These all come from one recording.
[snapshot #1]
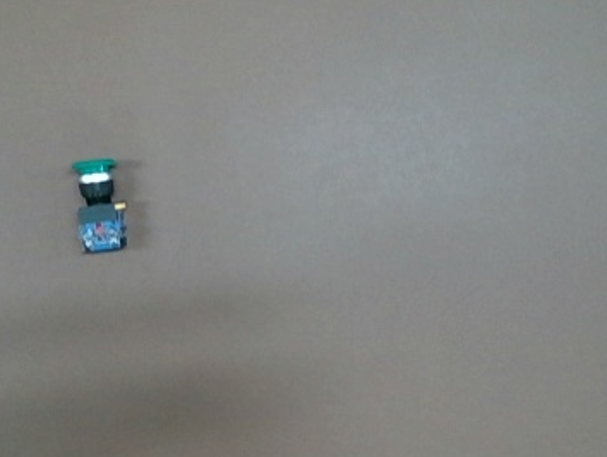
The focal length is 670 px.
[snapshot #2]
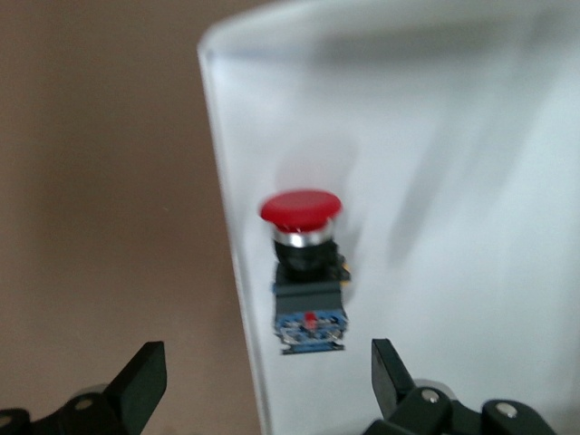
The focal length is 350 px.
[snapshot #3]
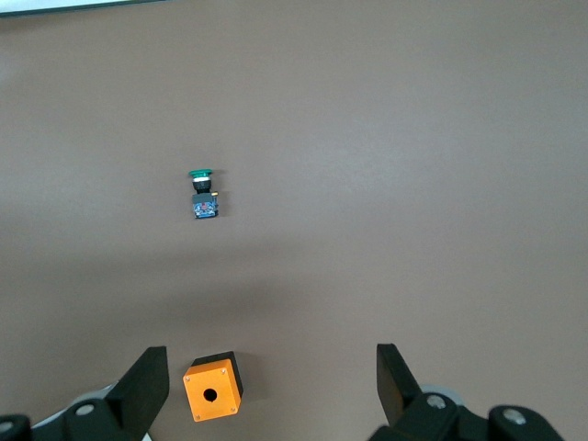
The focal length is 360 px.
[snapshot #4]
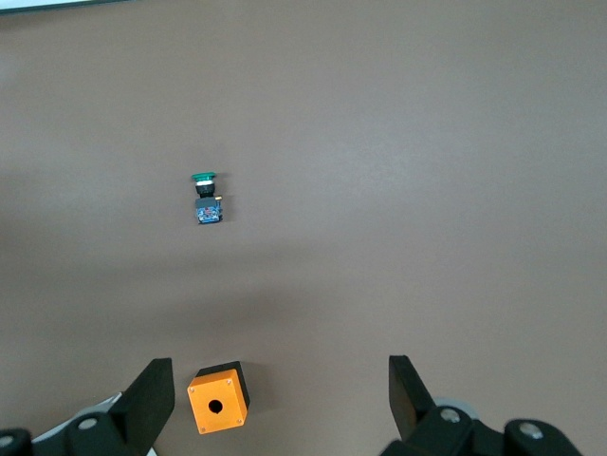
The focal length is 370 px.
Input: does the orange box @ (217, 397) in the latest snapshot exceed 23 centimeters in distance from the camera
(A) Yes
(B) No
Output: A
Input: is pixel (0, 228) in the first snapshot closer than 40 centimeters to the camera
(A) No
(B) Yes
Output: A
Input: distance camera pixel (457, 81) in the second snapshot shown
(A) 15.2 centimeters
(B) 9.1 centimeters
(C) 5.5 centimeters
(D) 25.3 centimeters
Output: D
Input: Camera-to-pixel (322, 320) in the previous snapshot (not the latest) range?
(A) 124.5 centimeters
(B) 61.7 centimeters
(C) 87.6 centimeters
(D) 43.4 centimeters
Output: B
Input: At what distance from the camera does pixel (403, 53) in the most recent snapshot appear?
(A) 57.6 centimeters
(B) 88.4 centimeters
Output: A
